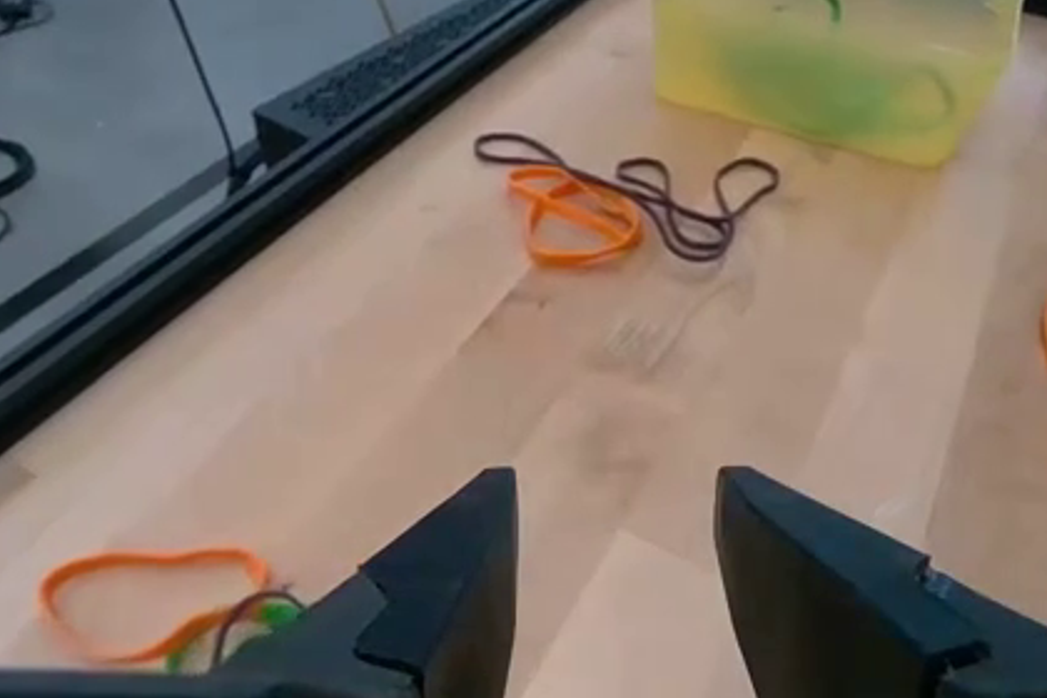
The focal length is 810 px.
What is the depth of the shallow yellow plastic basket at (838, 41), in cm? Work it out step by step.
Actual size ≈ 17.9 cm
Opposite edges: (654, 8), (1002, 74)
Size in the image = √((1002 - 654)² + (74 - 8)²) = 354 px
Distance from the camera = focal length × actual size / size in the image = 810 × 17.9 / 354 = 41.0 cm
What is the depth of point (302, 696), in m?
0.038
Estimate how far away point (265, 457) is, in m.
0.296
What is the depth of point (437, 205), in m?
0.400
